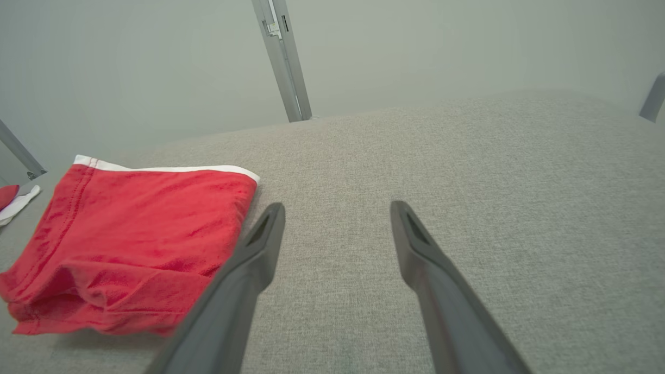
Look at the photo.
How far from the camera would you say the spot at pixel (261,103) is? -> 77.0cm
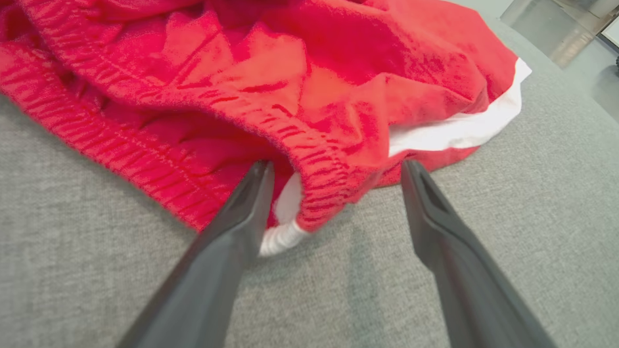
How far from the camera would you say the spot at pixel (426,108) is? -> 15.2cm
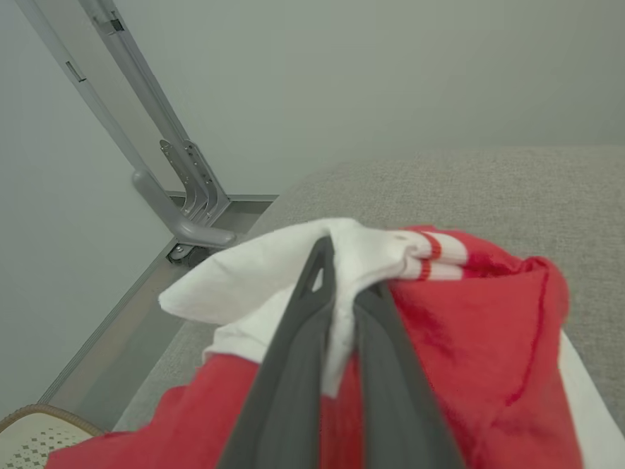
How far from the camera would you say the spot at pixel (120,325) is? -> 71.9cm
